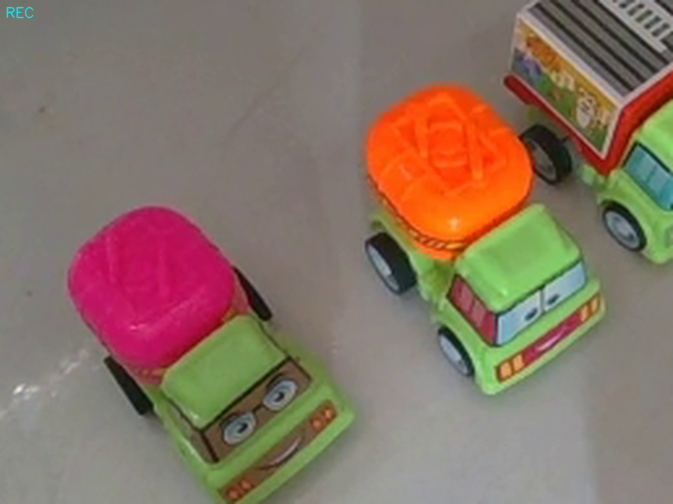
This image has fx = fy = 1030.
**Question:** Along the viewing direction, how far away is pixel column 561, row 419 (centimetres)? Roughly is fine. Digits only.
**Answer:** 19

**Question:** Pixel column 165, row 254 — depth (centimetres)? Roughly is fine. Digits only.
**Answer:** 18

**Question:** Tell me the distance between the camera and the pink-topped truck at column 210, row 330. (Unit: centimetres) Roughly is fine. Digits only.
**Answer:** 18

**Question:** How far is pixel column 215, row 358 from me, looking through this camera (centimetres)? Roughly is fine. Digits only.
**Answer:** 17

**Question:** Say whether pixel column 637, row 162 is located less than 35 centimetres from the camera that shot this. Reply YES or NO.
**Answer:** YES

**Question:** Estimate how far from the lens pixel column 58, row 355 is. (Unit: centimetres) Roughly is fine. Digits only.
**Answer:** 21

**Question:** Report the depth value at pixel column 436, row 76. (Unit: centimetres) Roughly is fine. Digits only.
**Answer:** 23

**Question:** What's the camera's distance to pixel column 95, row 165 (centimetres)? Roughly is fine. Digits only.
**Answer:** 23

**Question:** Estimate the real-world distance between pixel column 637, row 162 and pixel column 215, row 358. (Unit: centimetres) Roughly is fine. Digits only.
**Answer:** 9

